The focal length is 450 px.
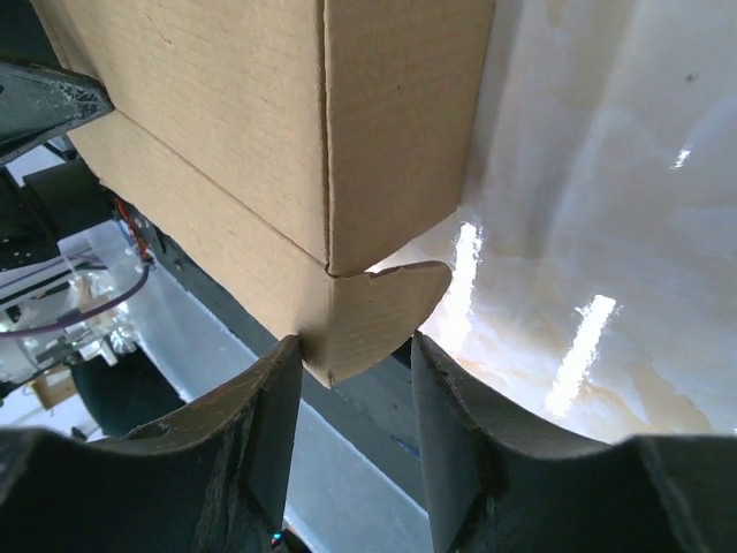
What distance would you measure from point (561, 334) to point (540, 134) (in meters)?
0.06

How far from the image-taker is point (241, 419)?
7.9 cm

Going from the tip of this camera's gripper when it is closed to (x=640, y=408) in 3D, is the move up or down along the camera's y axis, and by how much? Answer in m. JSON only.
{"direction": "down", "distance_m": 0.018}

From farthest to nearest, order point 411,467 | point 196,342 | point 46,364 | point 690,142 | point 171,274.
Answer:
point 46,364, point 196,342, point 171,274, point 411,467, point 690,142

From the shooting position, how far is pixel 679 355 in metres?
0.12

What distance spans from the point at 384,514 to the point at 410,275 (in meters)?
0.27

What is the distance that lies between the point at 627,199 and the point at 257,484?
0.337 feet

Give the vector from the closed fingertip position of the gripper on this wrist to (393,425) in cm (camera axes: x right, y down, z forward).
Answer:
(1.8, 6.2, 10.5)

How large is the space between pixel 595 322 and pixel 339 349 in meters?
0.07

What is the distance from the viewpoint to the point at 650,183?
3.99 inches

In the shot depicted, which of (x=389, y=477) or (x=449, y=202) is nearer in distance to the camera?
(x=449, y=202)

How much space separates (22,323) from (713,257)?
0.90 metres

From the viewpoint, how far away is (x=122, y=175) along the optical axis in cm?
22.2

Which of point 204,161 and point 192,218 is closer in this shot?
point 204,161

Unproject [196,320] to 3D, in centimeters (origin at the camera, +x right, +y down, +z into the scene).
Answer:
(-17.8, 4.2, 46.6)

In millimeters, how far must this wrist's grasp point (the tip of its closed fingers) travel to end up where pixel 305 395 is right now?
198

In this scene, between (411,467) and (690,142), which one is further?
(411,467)

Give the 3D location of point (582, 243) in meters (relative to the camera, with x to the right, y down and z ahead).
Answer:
(0.058, -0.010, 0.121)

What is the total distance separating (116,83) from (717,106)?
185 mm

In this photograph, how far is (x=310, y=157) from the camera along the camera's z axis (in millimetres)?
98

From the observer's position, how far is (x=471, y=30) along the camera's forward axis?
105 millimetres

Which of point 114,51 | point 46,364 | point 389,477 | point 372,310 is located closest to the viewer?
point 372,310

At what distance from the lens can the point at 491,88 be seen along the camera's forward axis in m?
0.12

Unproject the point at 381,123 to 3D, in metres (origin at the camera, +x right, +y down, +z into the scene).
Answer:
(0.003, -0.034, 0.099)

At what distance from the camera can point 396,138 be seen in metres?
0.10

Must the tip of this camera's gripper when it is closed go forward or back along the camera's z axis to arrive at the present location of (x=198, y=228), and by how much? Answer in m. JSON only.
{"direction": "forward", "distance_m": 0.025}

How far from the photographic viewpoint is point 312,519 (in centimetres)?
52.9
